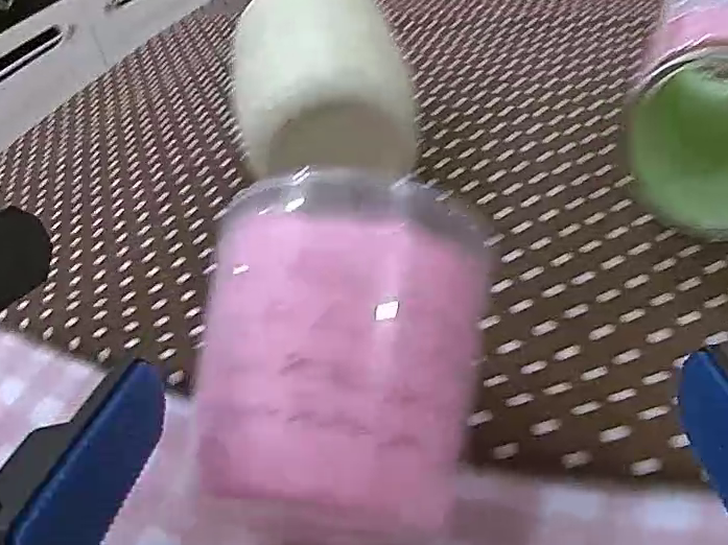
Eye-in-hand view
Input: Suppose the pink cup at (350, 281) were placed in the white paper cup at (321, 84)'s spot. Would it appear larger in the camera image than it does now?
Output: no
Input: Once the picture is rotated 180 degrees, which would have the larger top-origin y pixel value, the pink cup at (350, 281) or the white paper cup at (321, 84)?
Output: the white paper cup
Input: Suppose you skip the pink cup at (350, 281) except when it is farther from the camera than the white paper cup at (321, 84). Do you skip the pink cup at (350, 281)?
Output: yes
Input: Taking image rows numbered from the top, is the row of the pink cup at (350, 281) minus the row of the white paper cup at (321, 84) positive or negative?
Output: positive
